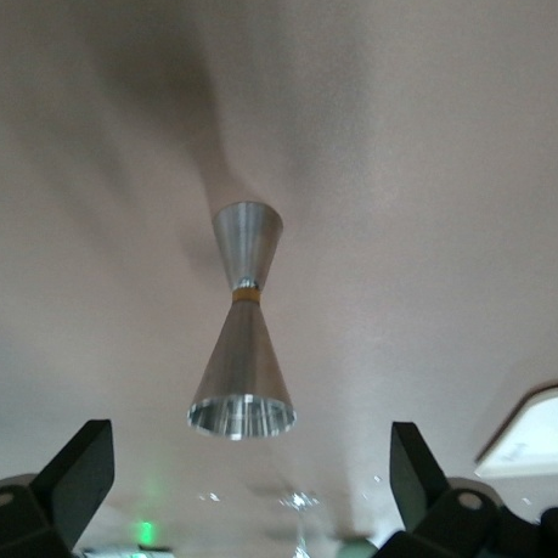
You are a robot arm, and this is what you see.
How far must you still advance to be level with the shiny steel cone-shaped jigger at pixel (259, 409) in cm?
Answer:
4.8 cm.
